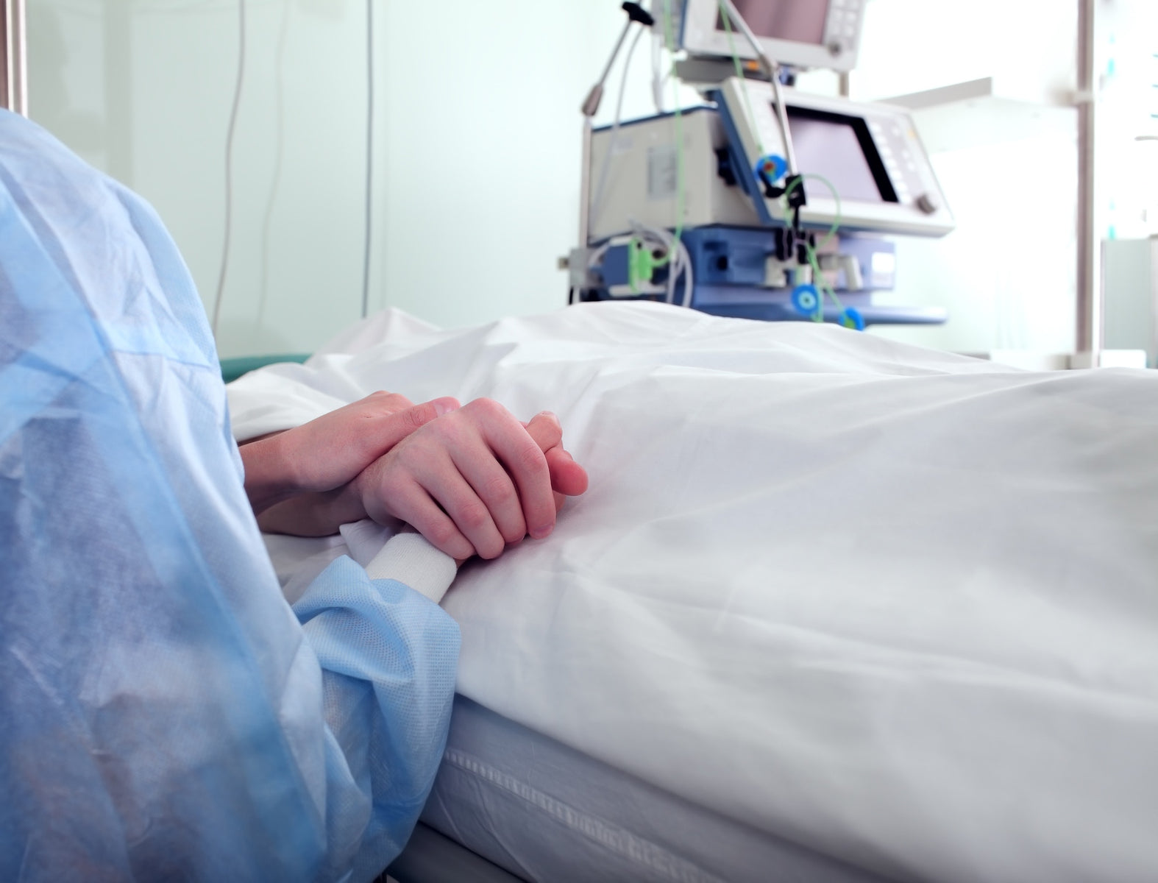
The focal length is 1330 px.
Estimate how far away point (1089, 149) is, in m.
2.182
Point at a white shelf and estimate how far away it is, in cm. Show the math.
Position in the image: (986, 114)
Edge pixels: (879, 100), (1076, 116)
Apparent span = sqrt((1076 - 879)**2 + (116 - 100)**2) = 198 px
Real span ~ 34.4 cm
Distance from the camera = focal length * real span / apparent span = 1330 * 34.4 / 198 = 231.1 cm
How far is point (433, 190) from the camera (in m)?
2.348
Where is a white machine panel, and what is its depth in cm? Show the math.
Position in the image: (844, 159)
Edge pixels: (722, 94), (953, 221)
Apparent span = sqrt((953 - 722)**2 + (221 - 94)**2) = 264 px
Real span ~ 39.2 cm
Distance from the camera = focal length * real span / apparent span = 1330 * 39.2 / 264 = 197.5 cm
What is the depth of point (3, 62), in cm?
158.3
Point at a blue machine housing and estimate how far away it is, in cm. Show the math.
Position in the image: (747, 278)
Edge pixels: (594, 268), (945, 313)
Apparent span = sqrt((945 - 594)**2 + (313 - 268)**2) = 354 px
Real span ~ 49.8 cm
Distance from the camera = focal length * real span / apparent span = 1330 * 49.8 / 354 = 187.1 cm
